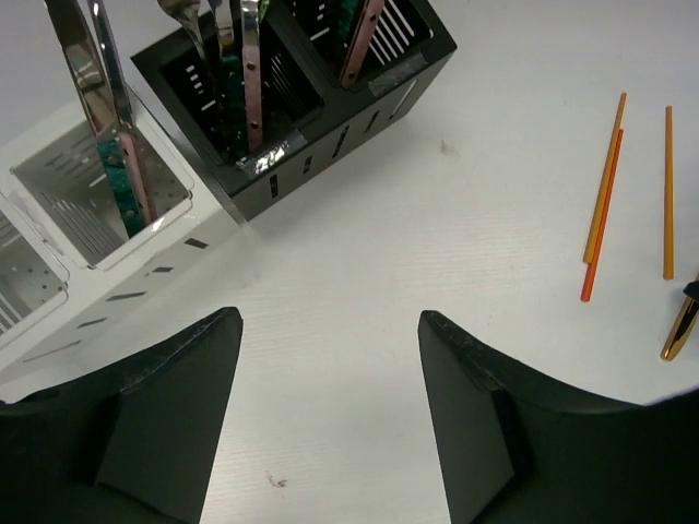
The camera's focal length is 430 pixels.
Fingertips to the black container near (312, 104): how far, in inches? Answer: 7.8 inches.
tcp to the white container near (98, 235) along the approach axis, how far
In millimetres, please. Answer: 130 millimetres.
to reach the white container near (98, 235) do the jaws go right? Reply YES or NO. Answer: NO.
